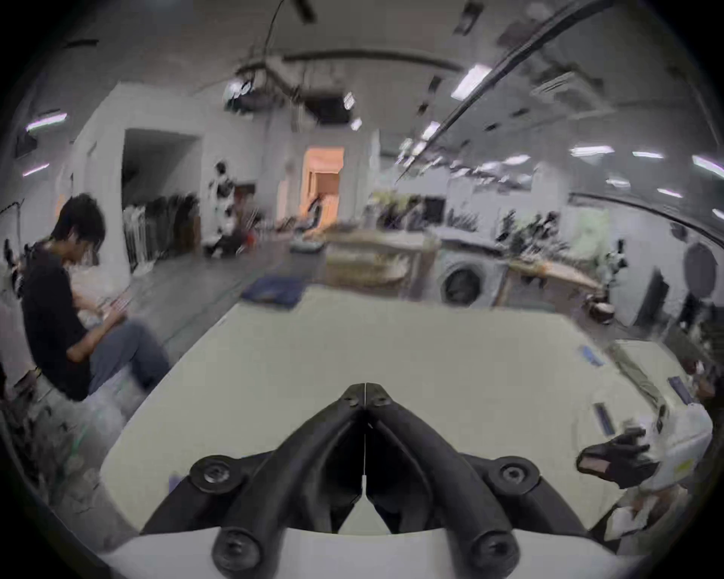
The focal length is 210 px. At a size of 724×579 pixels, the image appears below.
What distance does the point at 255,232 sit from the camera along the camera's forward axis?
3.912m

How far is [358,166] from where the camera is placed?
5525 millimetres

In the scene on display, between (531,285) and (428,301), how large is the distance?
11.961ft

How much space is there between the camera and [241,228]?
12.638 ft

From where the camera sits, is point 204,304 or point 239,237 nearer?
point 204,304

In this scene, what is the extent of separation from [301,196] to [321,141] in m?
1.794

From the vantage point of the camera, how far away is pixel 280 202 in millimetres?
5462

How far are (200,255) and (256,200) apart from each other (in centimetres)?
279.2

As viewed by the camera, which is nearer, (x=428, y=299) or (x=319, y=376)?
(x=319, y=376)

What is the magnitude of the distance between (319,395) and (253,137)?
645.7 centimetres

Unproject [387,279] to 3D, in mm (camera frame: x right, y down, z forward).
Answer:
(203, -91, 1754)

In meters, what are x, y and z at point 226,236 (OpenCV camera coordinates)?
(-2.194, -0.861, 2.959)

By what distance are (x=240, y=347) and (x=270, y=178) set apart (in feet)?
19.315

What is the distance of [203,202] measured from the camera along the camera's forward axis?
2750 mm

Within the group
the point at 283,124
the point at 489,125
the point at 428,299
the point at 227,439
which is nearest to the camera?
the point at 227,439

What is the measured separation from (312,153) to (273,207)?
204.9 cm

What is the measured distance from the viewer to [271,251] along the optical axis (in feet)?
12.063

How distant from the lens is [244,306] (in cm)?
81.6

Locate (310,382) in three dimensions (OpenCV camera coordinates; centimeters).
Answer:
(-14.2, 25.3, 54.5)

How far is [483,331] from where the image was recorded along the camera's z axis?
0.893m

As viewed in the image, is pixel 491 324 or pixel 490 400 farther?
pixel 491 324

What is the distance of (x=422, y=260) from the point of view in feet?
5.570

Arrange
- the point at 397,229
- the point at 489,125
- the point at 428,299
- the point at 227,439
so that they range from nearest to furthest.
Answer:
the point at 227,439
the point at 428,299
the point at 397,229
the point at 489,125
